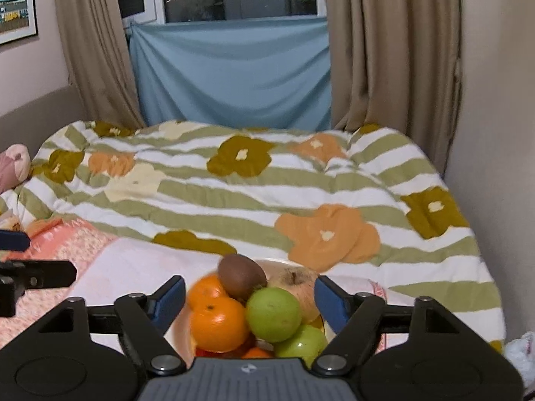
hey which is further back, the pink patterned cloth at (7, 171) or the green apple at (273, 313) The pink patterned cloth.
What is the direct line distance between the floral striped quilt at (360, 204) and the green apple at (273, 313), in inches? ~23.8 in.
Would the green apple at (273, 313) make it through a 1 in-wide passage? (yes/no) No.
